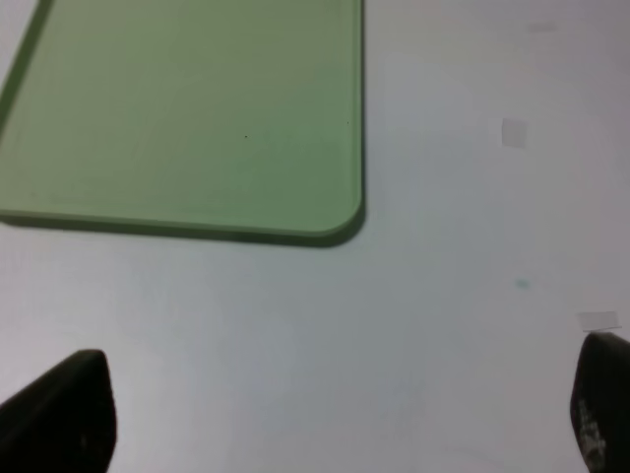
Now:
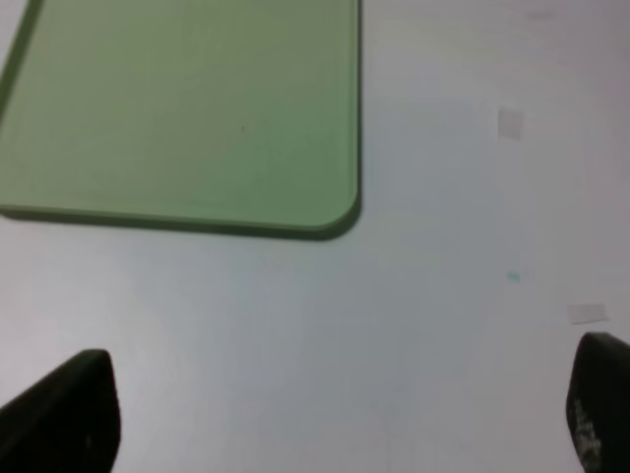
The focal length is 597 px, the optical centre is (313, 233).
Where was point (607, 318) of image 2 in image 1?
[617, 325]
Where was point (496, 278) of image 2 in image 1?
[503, 284]
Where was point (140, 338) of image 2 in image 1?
[141, 343]
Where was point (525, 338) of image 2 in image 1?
[534, 344]
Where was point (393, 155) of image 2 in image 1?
[397, 163]
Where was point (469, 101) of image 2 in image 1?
[472, 112]
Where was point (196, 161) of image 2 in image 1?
[200, 168]
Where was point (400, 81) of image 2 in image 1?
[403, 92]
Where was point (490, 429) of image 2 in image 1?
[501, 436]
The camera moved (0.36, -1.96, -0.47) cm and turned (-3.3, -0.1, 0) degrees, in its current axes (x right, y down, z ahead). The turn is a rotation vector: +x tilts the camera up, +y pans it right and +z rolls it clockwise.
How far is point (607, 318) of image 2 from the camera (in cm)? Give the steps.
Match in image 1: (617, 325)
Lens distortion: small
With the camera's turn undone = (617, 325) rotated by (3.3, 0.1, 0) degrees = (616, 290)
Shift in y = 290 - 318 = -28 px
Pixels from centre = 290 - 233 = 57 px
Depth = (focal length * move down - pixels from centre * move ahead) / shift = (597 * (-1.96) - 57 * (-0.47)) / (-28) = (-1170.12 - (-26.79)) / (-28) = -1143.33 / (-28) = 40.8 cm
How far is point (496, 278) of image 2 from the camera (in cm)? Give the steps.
Match in image 1: (503, 284)
Lens distortion: small
With the camera's turn undone = (503, 284) rotated by (3.3, 0.1, 0) degrees = (504, 250)
Shift in y = 250 - 278 = -28 px
Pixels from centre = 250 - 233 = 17 px
Depth = (focal length * move down - pixels from centre * move ahead) / shift = (597 * (-1.96) - 17 * (-0.47)) / (-28) = (-1170.12 - (-7.99)) / (-28) = -1162.13 / (-28) = 41.5 cm
